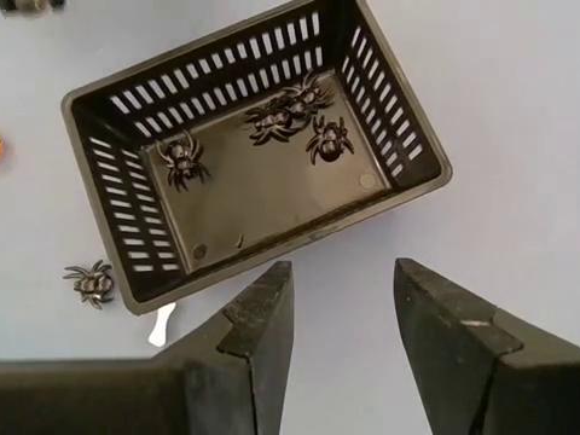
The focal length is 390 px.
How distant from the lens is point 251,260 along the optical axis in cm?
17.2

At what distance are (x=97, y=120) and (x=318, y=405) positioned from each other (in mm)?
189

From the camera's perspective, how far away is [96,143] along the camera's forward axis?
199 mm

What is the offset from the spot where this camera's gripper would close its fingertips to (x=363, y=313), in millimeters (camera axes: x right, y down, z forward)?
(26, 34, 107)

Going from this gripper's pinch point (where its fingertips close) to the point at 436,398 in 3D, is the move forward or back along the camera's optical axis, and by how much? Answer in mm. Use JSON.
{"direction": "back", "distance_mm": 31}

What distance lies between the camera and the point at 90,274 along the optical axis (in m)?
0.230

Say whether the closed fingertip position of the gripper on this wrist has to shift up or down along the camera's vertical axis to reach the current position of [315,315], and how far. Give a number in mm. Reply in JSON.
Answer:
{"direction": "down", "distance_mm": 36}

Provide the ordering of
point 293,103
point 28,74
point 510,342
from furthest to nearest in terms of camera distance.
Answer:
1. point 28,74
2. point 293,103
3. point 510,342

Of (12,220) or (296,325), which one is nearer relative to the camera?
(296,325)

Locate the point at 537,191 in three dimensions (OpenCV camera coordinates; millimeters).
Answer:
(141, -15, 219)

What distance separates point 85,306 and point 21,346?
4.2cm

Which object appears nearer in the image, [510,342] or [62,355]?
[510,342]

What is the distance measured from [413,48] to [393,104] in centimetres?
7.5

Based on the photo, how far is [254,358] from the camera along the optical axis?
2.43 inches

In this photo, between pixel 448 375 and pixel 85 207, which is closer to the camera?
pixel 448 375

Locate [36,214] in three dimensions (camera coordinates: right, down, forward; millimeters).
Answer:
(-153, -2, 242)

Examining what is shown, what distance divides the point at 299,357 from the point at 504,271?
0.123 m

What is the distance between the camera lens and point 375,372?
21.0 cm

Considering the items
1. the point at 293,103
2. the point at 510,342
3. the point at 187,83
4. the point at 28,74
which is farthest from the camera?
the point at 28,74

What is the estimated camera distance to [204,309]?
223 mm

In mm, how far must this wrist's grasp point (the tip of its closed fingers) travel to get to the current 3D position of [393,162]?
120

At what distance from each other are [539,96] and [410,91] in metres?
0.107

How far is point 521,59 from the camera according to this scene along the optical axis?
234 mm

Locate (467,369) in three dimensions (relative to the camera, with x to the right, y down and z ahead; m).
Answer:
(0.030, 0.026, 0.065)

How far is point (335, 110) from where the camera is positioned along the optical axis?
0.234 m

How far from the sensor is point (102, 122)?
207 millimetres

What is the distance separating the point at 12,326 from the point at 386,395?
215 mm
